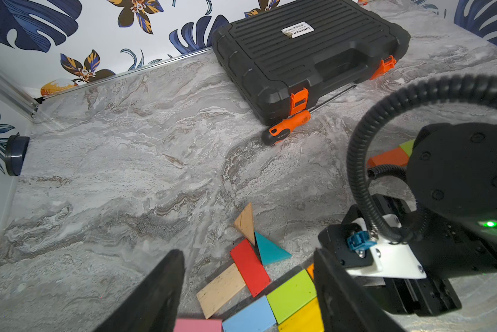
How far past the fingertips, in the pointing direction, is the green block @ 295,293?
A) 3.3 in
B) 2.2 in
A) 3.3 in
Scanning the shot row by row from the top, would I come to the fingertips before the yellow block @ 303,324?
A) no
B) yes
B) yes
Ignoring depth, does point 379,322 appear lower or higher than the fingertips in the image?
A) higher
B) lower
B) lower
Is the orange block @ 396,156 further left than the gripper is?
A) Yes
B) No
B) No
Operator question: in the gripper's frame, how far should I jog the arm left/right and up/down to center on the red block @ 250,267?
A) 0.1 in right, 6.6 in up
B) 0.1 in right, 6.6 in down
B) 0.1 in right, 6.6 in down
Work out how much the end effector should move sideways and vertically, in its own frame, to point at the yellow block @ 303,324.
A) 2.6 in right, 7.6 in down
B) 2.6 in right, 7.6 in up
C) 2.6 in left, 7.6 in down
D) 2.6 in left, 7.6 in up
A) 2.6 in right, 7.6 in down
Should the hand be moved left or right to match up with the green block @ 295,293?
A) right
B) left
A) right
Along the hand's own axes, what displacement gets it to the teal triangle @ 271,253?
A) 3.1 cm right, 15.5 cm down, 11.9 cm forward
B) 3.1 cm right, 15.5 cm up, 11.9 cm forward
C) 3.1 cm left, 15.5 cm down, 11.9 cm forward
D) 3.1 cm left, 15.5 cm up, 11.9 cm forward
A) 3.1 cm right, 15.5 cm down, 11.9 cm forward
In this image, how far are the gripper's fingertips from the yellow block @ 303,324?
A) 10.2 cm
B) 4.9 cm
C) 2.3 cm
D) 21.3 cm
D) 21.3 cm
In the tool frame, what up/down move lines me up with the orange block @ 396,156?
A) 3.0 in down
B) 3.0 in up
A) 3.0 in down
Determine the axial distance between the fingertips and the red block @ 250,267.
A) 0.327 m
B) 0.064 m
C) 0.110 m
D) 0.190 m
C) 0.110 m
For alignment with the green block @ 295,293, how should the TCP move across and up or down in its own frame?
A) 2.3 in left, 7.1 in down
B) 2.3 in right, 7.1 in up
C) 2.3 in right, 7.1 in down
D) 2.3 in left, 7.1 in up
C) 2.3 in right, 7.1 in down
